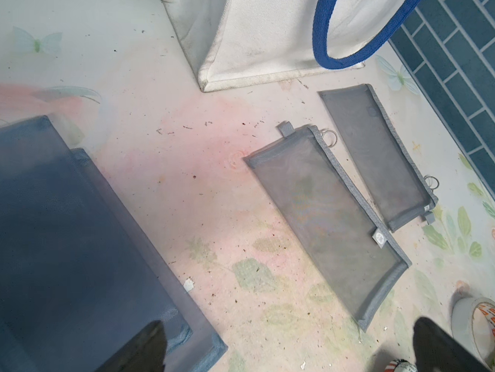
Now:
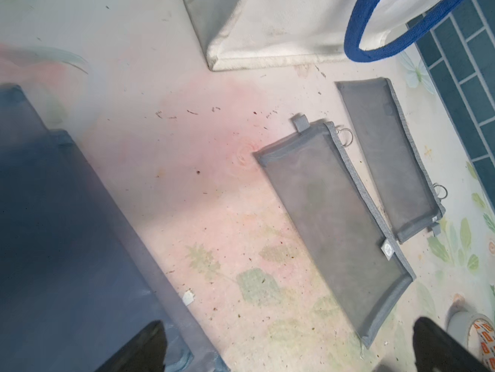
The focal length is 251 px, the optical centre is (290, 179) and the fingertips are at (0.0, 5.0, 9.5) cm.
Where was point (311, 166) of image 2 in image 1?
[298, 165]
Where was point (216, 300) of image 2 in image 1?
[214, 287]
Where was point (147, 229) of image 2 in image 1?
[151, 226]
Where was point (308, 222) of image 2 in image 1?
[298, 216]
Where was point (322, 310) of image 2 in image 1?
[317, 296]
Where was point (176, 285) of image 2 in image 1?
[177, 274]
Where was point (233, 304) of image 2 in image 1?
[229, 290]
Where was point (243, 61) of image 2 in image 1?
[230, 81]
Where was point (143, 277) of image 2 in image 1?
[149, 266]
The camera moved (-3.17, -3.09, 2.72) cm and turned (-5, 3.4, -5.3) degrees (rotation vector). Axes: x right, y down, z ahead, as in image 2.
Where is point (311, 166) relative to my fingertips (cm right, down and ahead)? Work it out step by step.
Same point in image 1: (298, 165)
Lens distortion: small
Corrected for the turn = (298, 165) rotated by (5, -3.4, 5.3) degrees = (285, 143)
Disparity in x = 285 - 311 = -26 px
Pixels from centre = 285 - 290 = -5 px
Depth = (focal length * move right - pixels from centre * move ahead) / disparity = (251 * (-3.17) - (-5) * 2.72) / (-26) = (-795.67 - (-13.6)) / (-26) = -782.07 / (-26) = 30.1 cm
Right of the camera: about 2.5 cm
Down from the camera: about -1.4 cm
From the fingertips = (right, down, depth) - fingertips = (2.5, -1.4, 30.1) - (0.0, 5.0, 9.5) = (2.5, -6.4, 20.6) cm
Is that point where the fingertips would close? no
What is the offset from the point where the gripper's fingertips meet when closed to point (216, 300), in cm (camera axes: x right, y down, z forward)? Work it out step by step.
Same point in image 1: (214, 287)
Lens distortion: small
Corrected for the turn = (214, 287) rotated by (5, -3.4, 5.3) degrees = (192, 256)
Disparity in y = 256 - 300 = -44 px
Pixels from centre = 256 - 179 = 77 px
Depth = (focal length * move down - pixels from centre * move ahead) / disparity = (251 * (-3.09) - 77 * 2.72) / (-44) = (-775.59 - 209.44) / (-44) = -985.03 / (-44) = 22.4 cm
Right of the camera: about -6.5 cm
Down from the camera: about 10.0 cm
From the fingertips = (right, down, depth) - fingertips = (-6.5, 10.0, 22.4) - (0.0, 5.0, 9.5) = (-6.5, 5.0, 12.9) cm
Is that point where the fingertips would close? no
